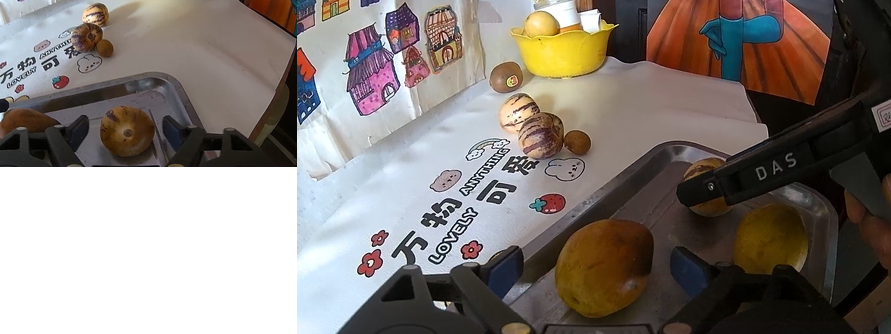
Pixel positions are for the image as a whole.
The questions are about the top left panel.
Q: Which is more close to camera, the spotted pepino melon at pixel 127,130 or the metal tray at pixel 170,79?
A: The spotted pepino melon.
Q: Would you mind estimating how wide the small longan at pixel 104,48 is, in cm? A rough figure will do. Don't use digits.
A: Three centimetres.
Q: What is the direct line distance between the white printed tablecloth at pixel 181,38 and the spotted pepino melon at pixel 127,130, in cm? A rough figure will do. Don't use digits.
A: Twenty-one centimetres.
